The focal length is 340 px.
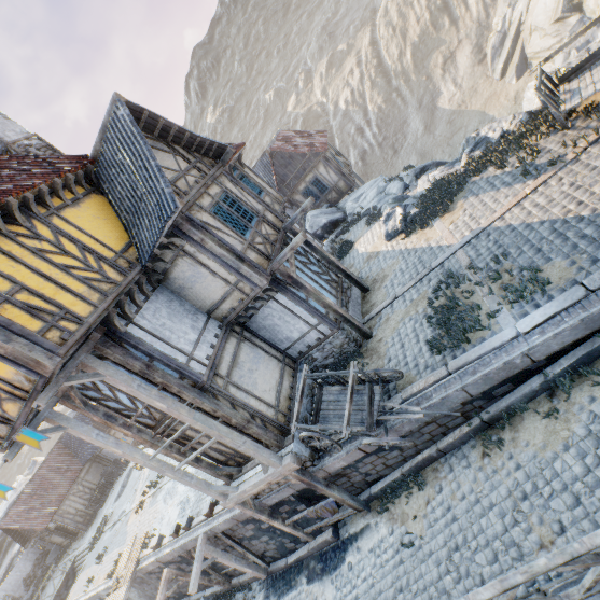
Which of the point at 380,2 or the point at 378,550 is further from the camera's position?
the point at 380,2

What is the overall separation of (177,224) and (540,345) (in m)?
8.68

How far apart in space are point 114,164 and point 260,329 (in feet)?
21.5

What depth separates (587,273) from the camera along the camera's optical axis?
6860mm

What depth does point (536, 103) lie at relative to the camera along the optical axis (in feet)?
37.2

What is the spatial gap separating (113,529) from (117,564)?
596cm

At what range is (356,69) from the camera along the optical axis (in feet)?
178

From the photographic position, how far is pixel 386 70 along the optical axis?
49.1m

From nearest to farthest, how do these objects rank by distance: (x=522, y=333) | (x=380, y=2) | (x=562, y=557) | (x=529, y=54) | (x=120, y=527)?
(x=562, y=557)
(x=522, y=333)
(x=120, y=527)
(x=529, y=54)
(x=380, y=2)

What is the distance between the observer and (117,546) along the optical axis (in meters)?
19.4

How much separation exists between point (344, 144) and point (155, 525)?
49.3 metres

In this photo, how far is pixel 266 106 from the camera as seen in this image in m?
77.2

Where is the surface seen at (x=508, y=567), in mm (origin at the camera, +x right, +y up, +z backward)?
(3977, -5098, -6547)

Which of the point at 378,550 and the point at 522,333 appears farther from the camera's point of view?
the point at 378,550

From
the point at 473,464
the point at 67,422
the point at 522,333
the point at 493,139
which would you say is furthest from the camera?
the point at 493,139

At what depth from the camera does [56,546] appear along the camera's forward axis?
99.5 feet

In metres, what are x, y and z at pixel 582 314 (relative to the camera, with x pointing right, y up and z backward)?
(5.14, -0.26, -6.41)

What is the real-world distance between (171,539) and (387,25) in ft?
206

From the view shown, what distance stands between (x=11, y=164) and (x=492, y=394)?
562 inches

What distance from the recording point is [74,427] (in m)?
8.99

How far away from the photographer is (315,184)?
24266 mm

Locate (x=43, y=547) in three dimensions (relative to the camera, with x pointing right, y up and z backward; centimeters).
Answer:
(-2094, -2024, -2715)

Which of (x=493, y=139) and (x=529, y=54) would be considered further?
(x=529, y=54)
